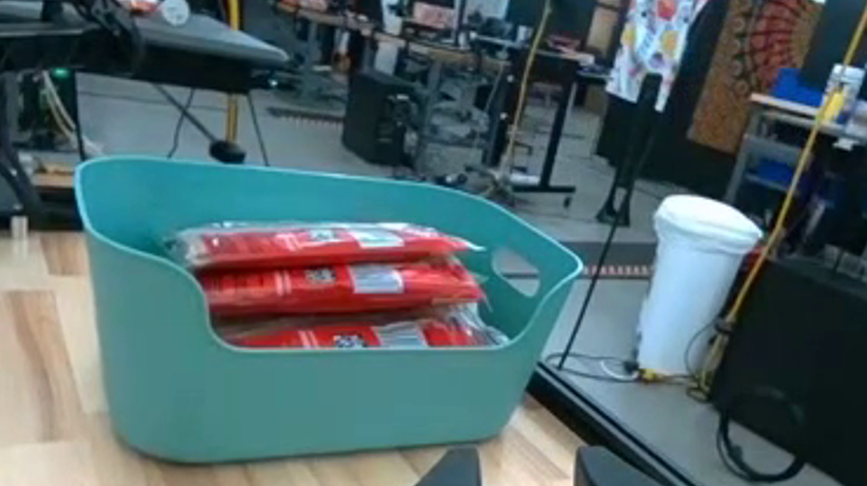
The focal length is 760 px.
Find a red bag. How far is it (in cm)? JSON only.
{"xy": [292, 245], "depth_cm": 43.4}
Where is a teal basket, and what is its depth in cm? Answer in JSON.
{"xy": [214, 402], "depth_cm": 37.2}
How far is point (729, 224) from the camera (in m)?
2.60
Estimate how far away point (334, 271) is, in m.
0.43
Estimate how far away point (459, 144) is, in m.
4.93
